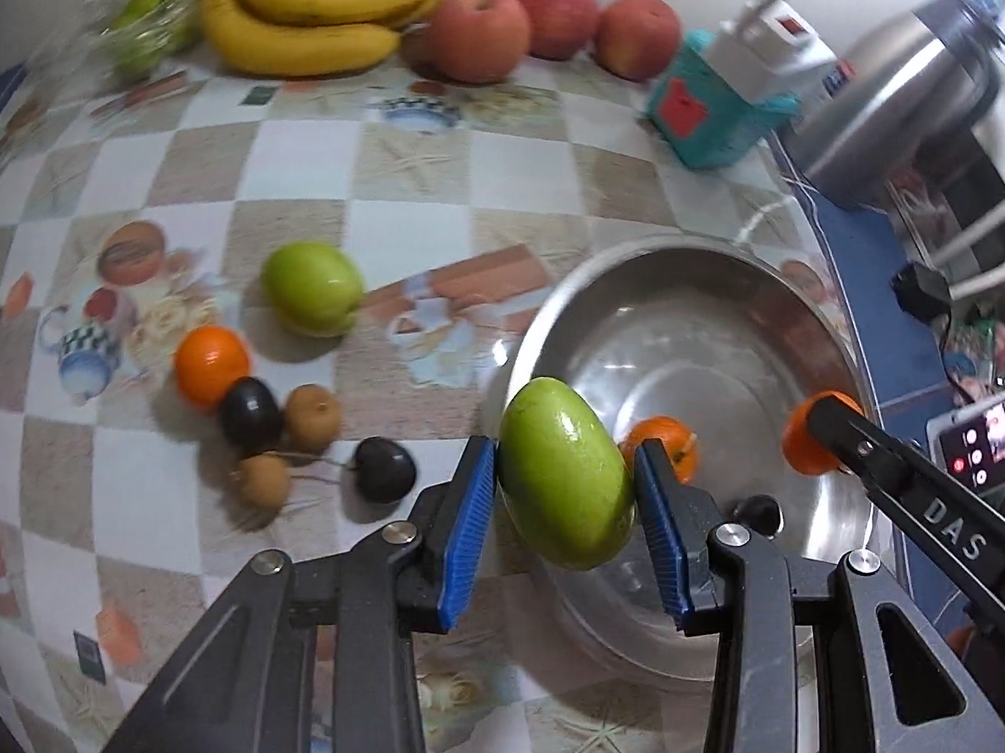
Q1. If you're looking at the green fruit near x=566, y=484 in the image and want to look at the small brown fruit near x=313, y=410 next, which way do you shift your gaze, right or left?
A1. Left.

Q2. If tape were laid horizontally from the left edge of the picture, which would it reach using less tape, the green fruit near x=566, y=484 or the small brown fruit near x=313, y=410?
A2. The small brown fruit.

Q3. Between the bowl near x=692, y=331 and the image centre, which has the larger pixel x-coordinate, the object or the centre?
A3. The object.

